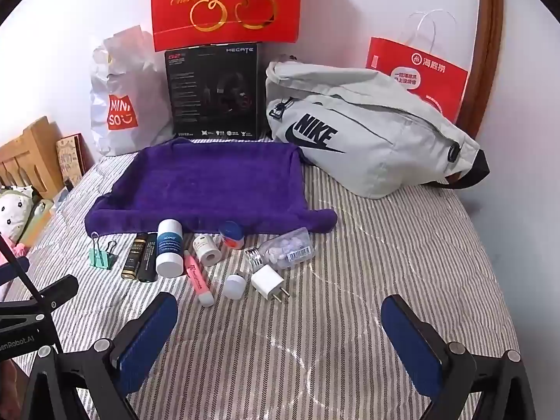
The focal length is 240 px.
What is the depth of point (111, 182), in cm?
42.3
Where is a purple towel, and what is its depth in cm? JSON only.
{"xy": [202, 185], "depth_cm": 40.4}
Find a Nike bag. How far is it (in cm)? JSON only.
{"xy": [355, 124], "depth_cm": 34.8}
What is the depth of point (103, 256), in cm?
27.7
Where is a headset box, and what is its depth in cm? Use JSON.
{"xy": [217, 99], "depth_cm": 46.4}
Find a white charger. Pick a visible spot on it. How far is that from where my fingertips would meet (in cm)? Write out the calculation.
Where the fingertips would meet: pixel (281, 291), depth ≈ 12.9 cm
White charger: pixel (267, 281), depth ≈ 26.0 cm
Ahead = object depth − fingertip depth = 26.0 − 12.9 = 13.1 cm
Right of the fingertips ≈ -1.5 cm
Down from the fingertips ≈ 2.5 cm
Distance = √(ahead² + right² + down²) = √(13.1² + (-1.5)² + 2.5²) = 13.4 cm
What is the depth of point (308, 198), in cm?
39.7
